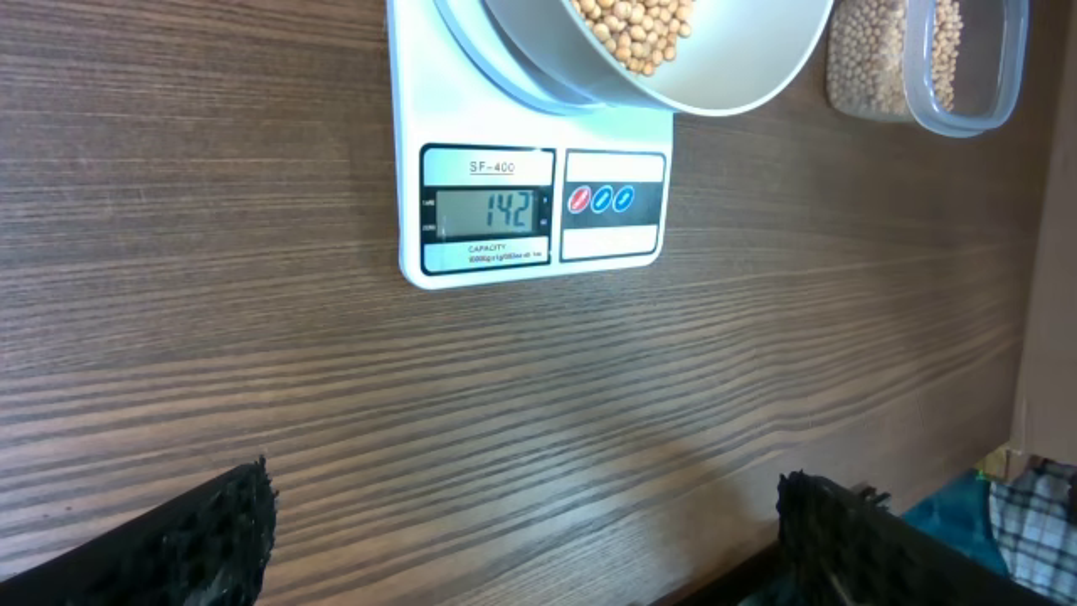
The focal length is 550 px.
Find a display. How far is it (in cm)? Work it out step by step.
Location: (477, 211)
Endpoints: (485, 191), (485, 234)
Size in pixels = 234 - 191 = 43 px
True size ~ 1.9 cm
Depth = focal length * true size / size in pixels = 550 * 1.9 / 43 = 24.3 cm
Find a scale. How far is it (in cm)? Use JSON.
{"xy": [532, 165], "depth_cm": 25.1}
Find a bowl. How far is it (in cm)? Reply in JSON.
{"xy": [746, 49], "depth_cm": 23.5}
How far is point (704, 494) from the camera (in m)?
0.389
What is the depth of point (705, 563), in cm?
40.3
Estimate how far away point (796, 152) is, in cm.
39.5
